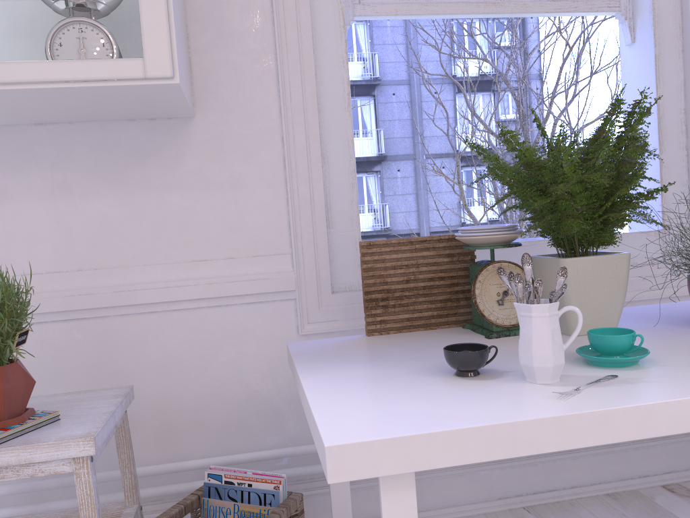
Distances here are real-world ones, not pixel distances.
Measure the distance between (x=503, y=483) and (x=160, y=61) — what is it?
1555 millimetres

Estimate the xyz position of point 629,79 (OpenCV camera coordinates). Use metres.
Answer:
(1.00, -0.63, 2.09)

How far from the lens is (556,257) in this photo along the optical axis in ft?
4.65

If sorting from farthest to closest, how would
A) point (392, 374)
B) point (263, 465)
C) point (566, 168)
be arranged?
point (263, 465)
point (566, 168)
point (392, 374)

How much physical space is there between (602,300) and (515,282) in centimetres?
41

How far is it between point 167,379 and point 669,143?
1.76 m

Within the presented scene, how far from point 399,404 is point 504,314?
21.5 inches

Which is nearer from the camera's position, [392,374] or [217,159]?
[392,374]

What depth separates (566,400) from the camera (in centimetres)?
87

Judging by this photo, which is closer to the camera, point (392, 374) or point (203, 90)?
point (392, 374)

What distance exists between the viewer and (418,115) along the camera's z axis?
17.1ft

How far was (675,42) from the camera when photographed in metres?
1.97

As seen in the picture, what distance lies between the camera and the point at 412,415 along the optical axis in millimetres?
852

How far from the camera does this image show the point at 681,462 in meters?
1.96

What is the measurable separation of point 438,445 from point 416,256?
761mm

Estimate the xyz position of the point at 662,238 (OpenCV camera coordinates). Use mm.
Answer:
(1058, -68, 1989)

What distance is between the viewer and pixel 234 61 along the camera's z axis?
1.71 meters

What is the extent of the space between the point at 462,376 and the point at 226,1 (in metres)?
1.26

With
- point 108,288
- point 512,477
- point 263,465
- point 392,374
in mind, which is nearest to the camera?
point 392,374

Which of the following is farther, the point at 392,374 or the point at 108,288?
the point at 108,288

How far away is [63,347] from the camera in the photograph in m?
1.66

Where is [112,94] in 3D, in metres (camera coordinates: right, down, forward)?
(-0.53, -0.38, 1.37)

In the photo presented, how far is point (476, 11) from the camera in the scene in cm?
195
